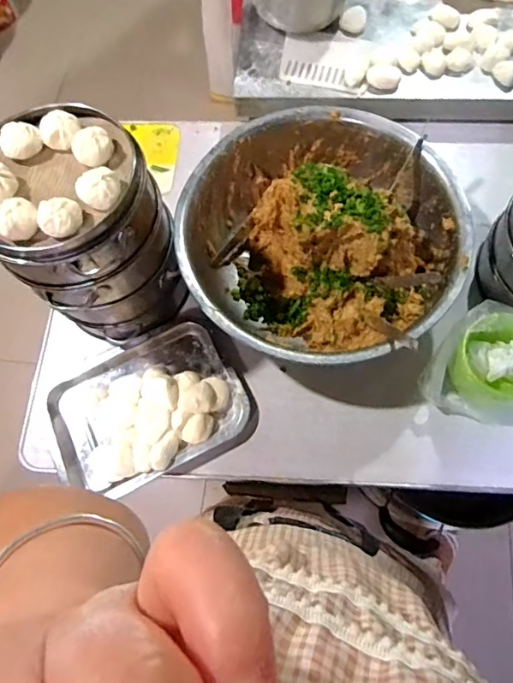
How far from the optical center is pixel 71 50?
195.5 centimetres

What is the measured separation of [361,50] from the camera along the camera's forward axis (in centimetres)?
76.8

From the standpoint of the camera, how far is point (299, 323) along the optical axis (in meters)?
0.680

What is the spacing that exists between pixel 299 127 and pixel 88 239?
377 mm

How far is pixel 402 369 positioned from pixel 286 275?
0.706 ft

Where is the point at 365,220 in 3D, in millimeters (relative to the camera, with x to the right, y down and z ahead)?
(139, -155, 606)

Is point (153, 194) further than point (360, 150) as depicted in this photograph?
No

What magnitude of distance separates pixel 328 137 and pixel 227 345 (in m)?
0.345

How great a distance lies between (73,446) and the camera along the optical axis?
26.35 inches

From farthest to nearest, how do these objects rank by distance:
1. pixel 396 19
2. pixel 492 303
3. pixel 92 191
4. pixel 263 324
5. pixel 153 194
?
pixel 396 19 → pixel 263 324 → pixel 492 303 → pixel 153 194 → pixel 92 191

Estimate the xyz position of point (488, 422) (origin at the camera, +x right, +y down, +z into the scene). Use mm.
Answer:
(310, 107, 643)

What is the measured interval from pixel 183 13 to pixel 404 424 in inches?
76.56

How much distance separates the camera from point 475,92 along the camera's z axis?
0.745 metres

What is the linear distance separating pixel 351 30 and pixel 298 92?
5.96 inches

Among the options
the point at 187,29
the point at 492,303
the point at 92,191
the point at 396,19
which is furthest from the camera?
the point at 187,29

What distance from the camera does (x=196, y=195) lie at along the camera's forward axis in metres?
0.656

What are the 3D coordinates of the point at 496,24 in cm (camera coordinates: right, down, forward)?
(40.3, -53.3, 76.8)

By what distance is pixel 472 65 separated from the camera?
2.457 ft

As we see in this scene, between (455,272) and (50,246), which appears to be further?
(455,272)

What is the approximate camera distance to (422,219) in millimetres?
692

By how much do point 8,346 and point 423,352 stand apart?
1661 mm

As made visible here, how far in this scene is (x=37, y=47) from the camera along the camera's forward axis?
1.969m

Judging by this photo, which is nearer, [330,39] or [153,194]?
[153,194]
